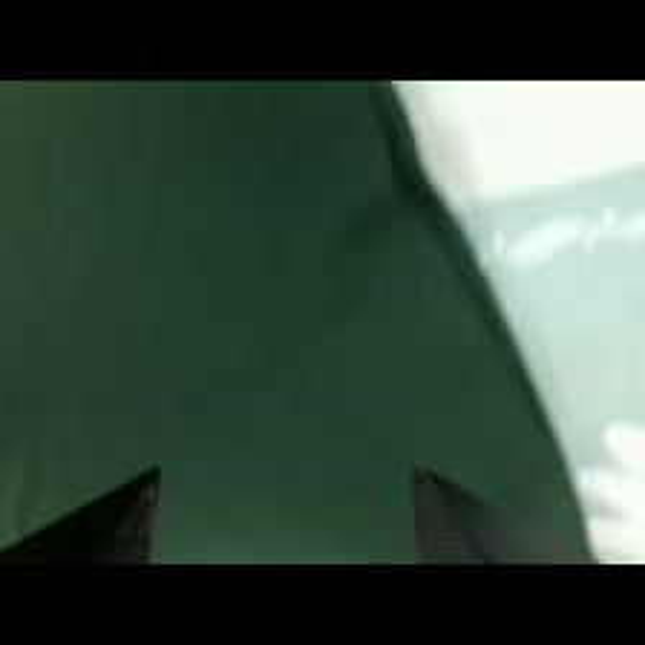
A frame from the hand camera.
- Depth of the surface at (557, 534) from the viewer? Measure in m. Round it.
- About 0.26 m from the camera.
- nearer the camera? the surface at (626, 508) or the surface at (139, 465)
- Should be the surface at (626, 508).
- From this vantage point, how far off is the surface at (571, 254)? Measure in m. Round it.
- It's about 0.23 m away.
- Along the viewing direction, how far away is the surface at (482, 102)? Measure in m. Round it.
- Looks like 0.23 m.
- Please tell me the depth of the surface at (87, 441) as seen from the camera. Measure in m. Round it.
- The camera is 0.39 m from the surface at (87, 441).
